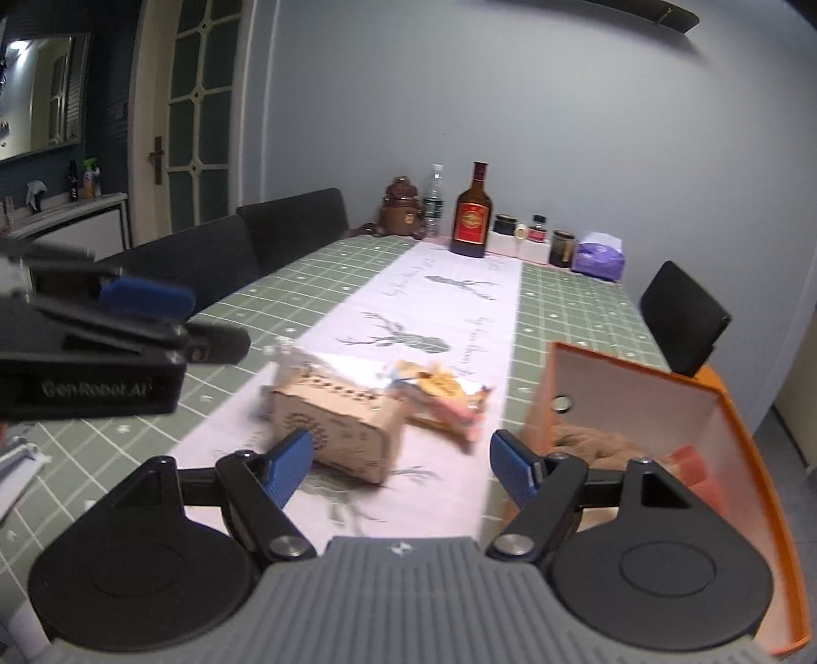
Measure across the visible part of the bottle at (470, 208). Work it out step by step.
Actual size ≈ 9.2 cm
Endpoints: (456, 206), (491, 212)
Size in the image = √((491 − 456)² + (212 − 206)²) = 36 px
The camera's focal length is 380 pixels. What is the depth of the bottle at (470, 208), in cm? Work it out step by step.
Depth = focal length × actual size / size in the image = 380 × 9.2 / 36 = 97.1 cm
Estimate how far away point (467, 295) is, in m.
0.74
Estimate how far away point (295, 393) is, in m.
0.32
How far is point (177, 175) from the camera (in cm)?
150.7
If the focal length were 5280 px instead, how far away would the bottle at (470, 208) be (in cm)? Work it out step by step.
Depth = focal length × actual size / size in the image = 5280 × 9.2 / 36 = 1349.3 cm
